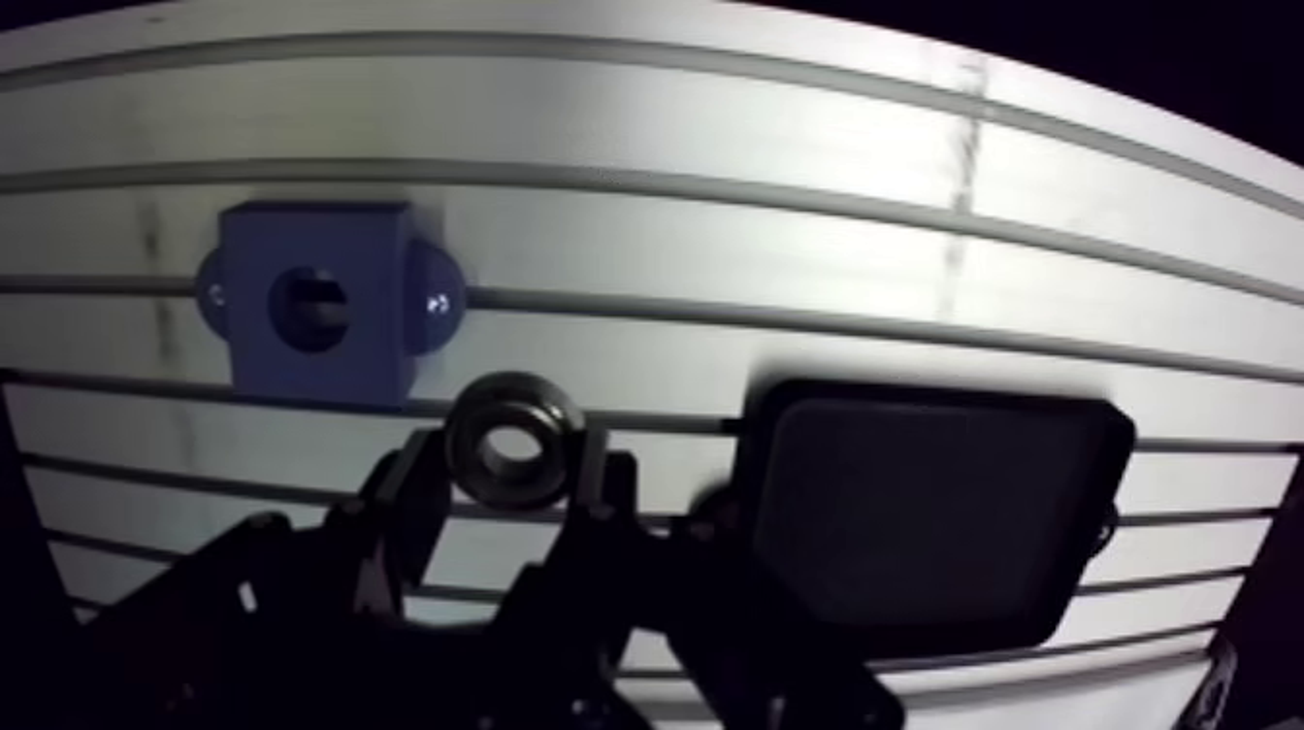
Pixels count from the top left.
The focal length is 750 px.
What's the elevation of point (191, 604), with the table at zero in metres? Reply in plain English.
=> Measured up from the table, point (191, 604) is at 0.199 meters.
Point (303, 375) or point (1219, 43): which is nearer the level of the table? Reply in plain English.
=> The one that's lower is point (1219, 43).
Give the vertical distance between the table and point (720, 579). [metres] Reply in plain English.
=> Relative to the table, the height of point (720, 579) is 0.190 meters.
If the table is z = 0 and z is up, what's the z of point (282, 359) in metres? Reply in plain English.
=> Relative to the table, the height of point (282, 359) is 0.026 meters.
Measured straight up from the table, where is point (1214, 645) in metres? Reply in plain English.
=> Measured up from the table, point (1214, 645) is at 0.000 meters.
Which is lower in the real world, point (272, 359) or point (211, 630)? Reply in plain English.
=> The one that's lower is point (272, 359).
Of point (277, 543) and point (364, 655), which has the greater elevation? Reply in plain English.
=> The one that's higher is point (364, 655).
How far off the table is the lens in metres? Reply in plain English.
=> The camera is 0.284 meters above the table.
